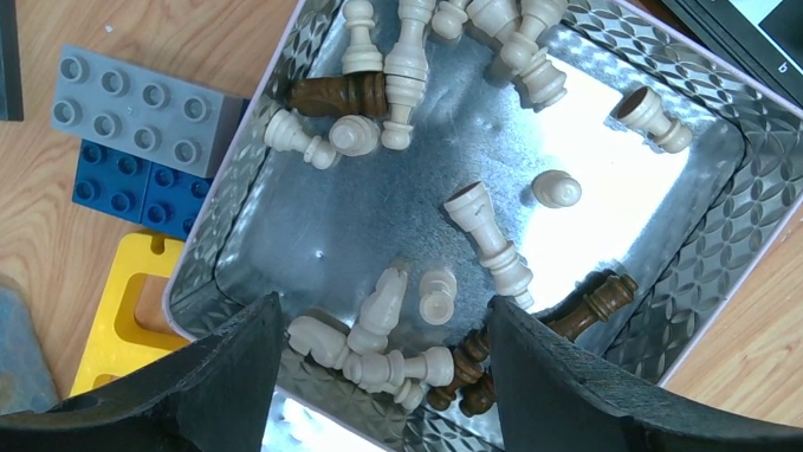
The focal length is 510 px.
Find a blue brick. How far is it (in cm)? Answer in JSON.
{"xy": [114, 172], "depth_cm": 21.4}
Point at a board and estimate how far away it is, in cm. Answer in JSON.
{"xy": [762, 24], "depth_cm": 17.6}
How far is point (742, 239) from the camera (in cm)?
17.8
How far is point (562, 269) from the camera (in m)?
0.218
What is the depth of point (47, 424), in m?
0.057
